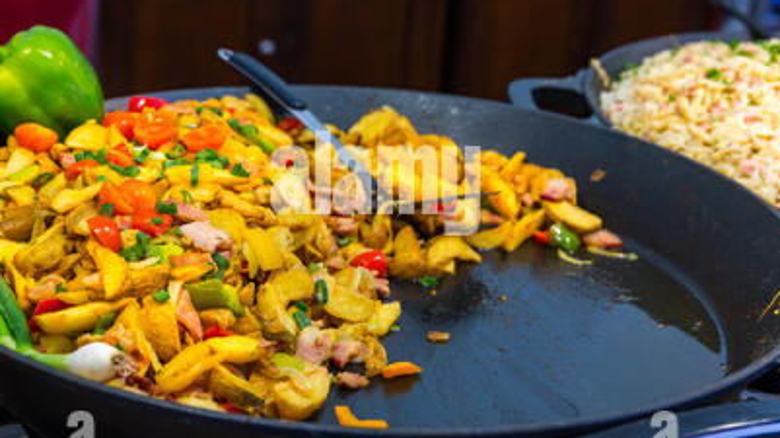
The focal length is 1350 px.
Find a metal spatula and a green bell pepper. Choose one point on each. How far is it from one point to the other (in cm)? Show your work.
Metal spatula: at (312, 123), depth ~ 110.9 cm
Green bell pepper: at (35, 82), depth ~ 102.6 cm
Gap in the image plane ~ 20.8 cm
Depth gap = 110.9 - 102.6 = 8.3 cm
Distance = sqrt(gap in the image plane**2 + depth gap**2) = sqrt(20.8**2 + 8.3**2) = 22.4 cm
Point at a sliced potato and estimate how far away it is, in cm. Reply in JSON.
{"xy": [74, 318], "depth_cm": 82.5}
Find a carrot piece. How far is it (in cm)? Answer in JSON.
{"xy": [356, 421], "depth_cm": 82.1}
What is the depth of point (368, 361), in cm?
88.2
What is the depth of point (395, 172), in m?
1.06
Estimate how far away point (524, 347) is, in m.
0.92
